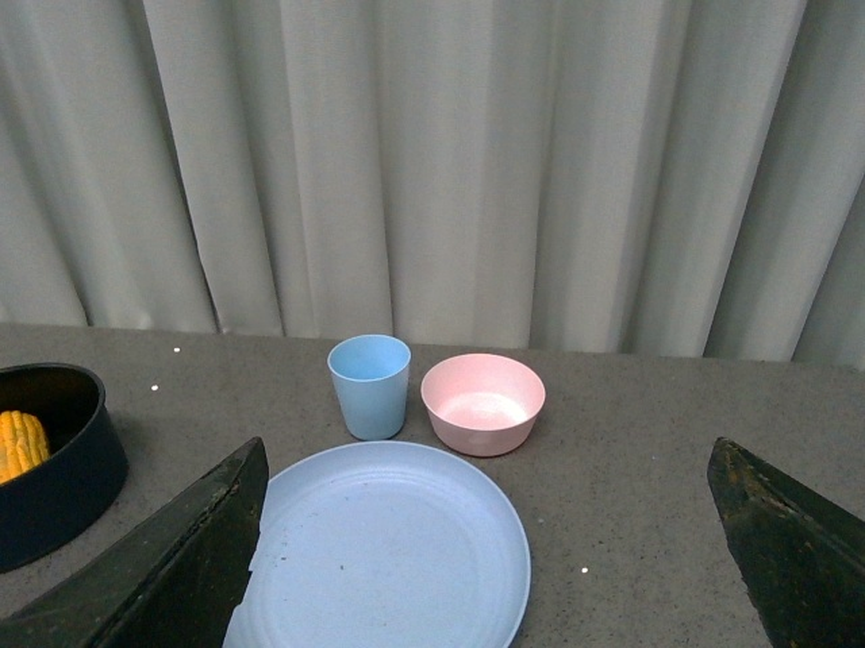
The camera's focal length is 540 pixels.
Horizontal alignment with the pot near x=61, y=473 requires moving which way, left or right? Reply in plain English. Answer: With respect to the fingers, the pot near x=61, y=473 is located on the left.
how much further does the gripper need to advance to be level with the pot near x=61, y=473
Reply in plain English. Answer: The pot near x=61, y=473 lies ahead of the gripper tips, along the gripper axis, by 0.222 m.
